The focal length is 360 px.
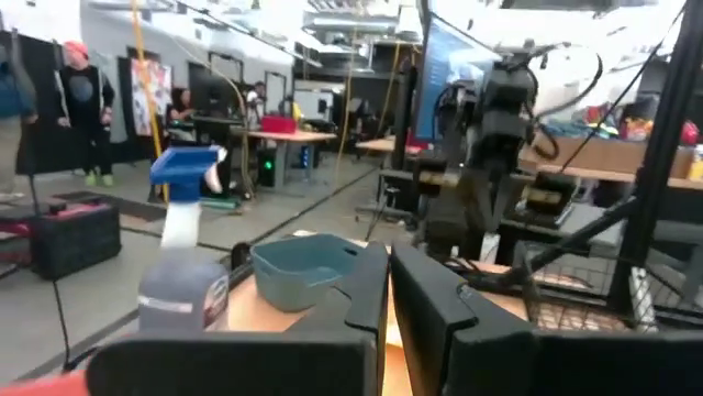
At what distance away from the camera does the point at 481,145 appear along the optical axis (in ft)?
1.425

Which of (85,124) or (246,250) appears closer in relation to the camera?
(246,250)

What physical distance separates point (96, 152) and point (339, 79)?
3.566 metres

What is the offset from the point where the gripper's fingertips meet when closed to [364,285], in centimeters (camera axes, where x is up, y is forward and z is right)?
(0.1, -3.4, -0.8)

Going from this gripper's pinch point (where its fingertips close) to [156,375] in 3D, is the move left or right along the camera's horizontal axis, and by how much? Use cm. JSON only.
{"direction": "left", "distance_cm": 3.0}

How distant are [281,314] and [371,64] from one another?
548.0 cm

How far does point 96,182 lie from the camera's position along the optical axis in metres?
4.385

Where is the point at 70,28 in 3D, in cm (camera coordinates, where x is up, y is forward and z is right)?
(225.2, 458.1, -369.0)

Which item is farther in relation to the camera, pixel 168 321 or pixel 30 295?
pixel 30 295

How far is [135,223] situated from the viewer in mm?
3386

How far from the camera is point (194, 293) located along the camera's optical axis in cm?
41.0

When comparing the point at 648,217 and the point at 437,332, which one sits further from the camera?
the point at 648,217

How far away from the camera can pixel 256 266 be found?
2.055 ft

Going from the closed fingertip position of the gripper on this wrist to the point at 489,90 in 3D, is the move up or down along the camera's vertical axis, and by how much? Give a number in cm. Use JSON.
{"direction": "up", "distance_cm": 15.8}

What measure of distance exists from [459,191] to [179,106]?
489.1cm

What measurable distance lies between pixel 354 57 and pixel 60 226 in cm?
446.4

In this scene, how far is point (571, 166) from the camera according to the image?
225.6cm

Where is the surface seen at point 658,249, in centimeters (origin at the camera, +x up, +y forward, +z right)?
(-36.3, 267.9, 231.5)

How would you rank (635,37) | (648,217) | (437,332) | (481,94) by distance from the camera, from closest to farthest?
1. (437,332)
2. (481,94)
3. (648,217)
4. (635,37)

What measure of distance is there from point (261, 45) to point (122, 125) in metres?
2.441

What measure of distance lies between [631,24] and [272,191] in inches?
191.05

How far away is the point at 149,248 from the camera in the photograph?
2.851 metres

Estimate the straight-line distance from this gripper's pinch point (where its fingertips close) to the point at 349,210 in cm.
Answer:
441.1

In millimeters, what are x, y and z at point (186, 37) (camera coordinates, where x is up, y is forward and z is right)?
(2481, 5363, -2558)

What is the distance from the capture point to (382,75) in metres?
5.605

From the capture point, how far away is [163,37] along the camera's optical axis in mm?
5239

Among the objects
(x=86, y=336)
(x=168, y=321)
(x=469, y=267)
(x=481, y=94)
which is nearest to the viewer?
(x=168, y=321)
